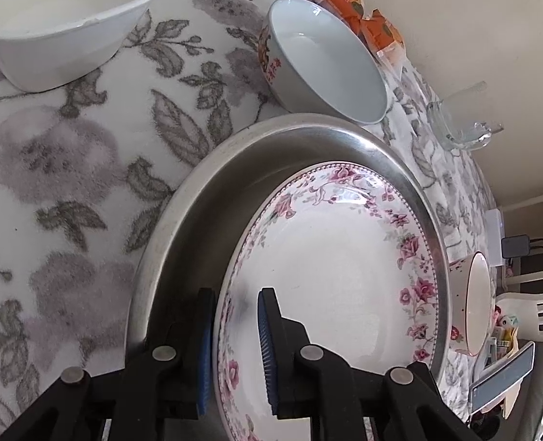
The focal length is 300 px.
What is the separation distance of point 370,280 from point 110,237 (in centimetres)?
15.9

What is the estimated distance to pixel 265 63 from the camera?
0.173m

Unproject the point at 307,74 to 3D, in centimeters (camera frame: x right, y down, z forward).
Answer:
(3.0, -10.9, 20.3)

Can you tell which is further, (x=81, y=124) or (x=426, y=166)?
(x=426, y=166)

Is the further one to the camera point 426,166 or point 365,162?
point 426,166

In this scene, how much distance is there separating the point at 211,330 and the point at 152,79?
0.153 m

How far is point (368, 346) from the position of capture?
18.0 cm

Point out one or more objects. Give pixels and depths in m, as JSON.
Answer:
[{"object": "strawberry-patterned bowl", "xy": [471, 299], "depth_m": 0.245}, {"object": "squarish white bowl", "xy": [60, 0], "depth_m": 0.126}, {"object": "wide steel basin", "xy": [176, 226], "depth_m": 0.097}, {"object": "round white bowl", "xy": [326, 62], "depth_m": 0.217}]

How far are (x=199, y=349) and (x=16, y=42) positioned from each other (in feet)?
0.439

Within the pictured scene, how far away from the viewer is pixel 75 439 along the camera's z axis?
4.1cm

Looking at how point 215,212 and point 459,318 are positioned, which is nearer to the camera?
point 215,212

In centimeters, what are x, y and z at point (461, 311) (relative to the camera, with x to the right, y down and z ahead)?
(18.4, 8.4, 23.2)

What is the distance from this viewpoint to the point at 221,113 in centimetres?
18.5

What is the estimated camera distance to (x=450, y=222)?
0.341 m

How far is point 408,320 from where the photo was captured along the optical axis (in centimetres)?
19.7

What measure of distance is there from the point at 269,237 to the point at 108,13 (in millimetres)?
127

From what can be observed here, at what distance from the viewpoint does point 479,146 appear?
13.76 inches

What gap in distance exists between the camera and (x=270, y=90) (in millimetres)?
215
